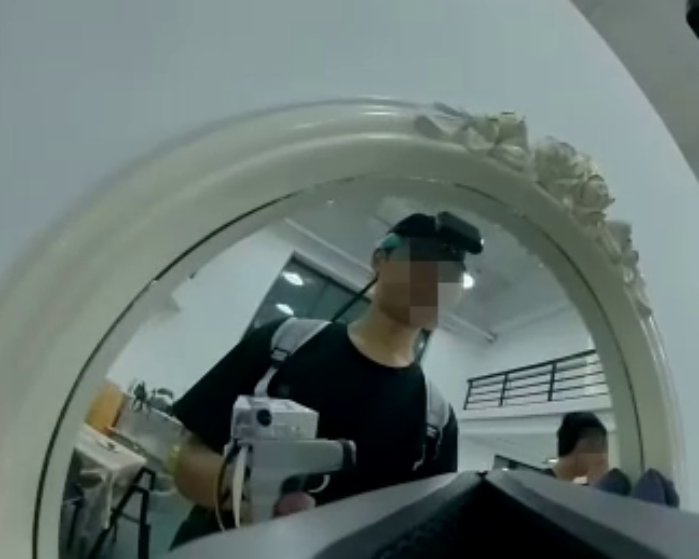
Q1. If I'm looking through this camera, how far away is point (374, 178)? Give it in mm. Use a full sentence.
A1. Measured from the camera, point (374, 178) is 232 mm away.

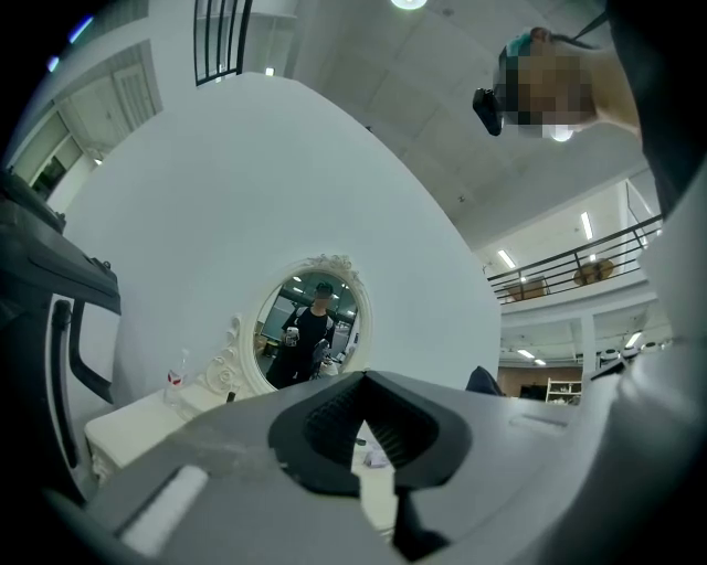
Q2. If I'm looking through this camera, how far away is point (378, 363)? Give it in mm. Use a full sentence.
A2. Measured from the camera, point (378, 363) is 743 mm away.

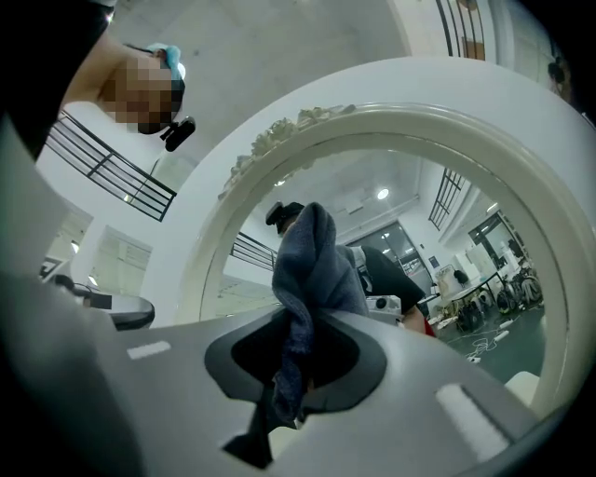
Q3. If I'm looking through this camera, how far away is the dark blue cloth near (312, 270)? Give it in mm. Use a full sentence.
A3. Measured from the camera, the dark blue cloth near (312, 270) is 103 mm away.

